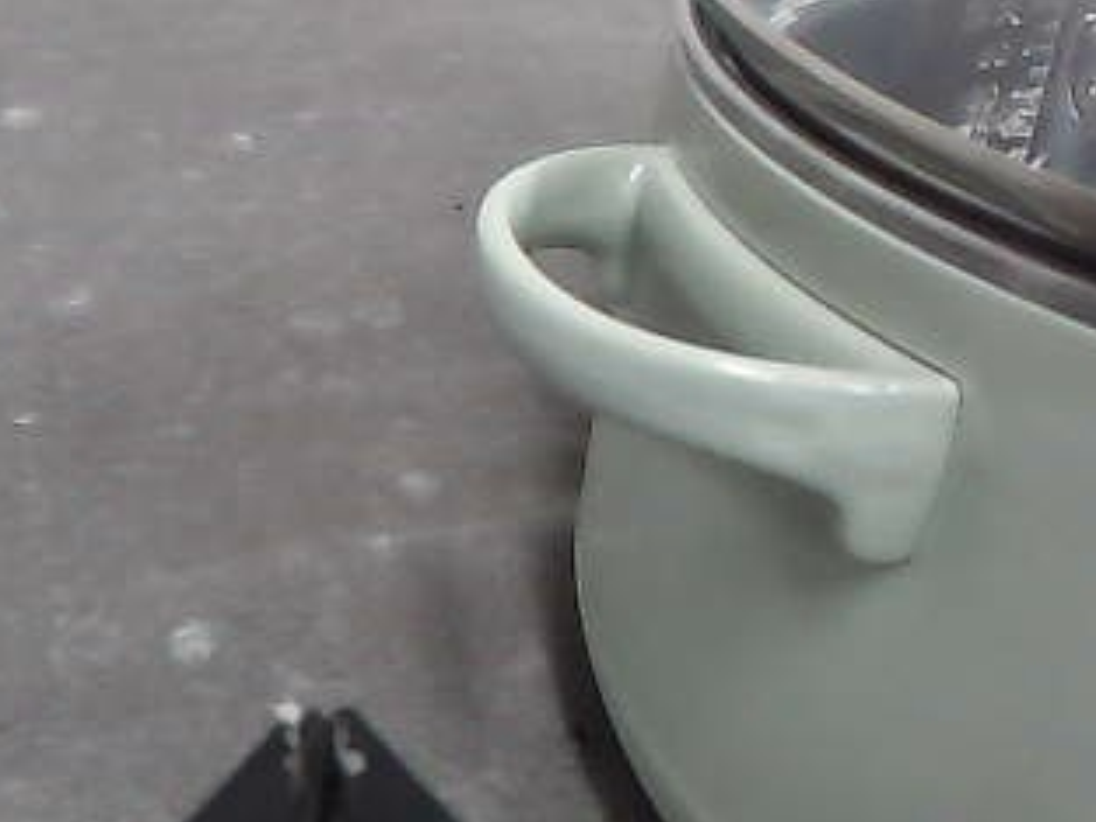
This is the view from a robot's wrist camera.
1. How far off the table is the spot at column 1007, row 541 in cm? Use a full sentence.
The spot at column 1007, row 541 is 10.9 centimetres above the table.
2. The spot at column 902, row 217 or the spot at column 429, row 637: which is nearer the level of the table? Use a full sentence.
Of the spot at column 902, row 217 and the spot at column 429, row 637, the spot at column 429, row 637 is lower.
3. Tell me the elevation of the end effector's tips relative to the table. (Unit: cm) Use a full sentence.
To bring its tips level with the table, the hand must descend 12.0 centimetres.
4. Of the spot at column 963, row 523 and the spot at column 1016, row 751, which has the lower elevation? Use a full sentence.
Of the spot at column 963, row 523 and the spot at column 1016, row 751, the spot at column 1016, row 751 is lower.
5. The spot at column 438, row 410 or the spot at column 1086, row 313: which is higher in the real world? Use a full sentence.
Of the spot at column 438, row 410 and the spot at column 1086, row 313, the spot at column 1086, row 313 is higher.
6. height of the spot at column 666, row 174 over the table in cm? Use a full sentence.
The spot at column 666, row 174 is 12.5 centimetres above the table.
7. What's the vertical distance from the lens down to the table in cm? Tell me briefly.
The camera is 21.6 centimetres above the table.
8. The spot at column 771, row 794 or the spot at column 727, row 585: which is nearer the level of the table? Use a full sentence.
Of the spot at column 771, row 794 and the spot at column 727, row 585, the spot at column 771, row 794 is lower.
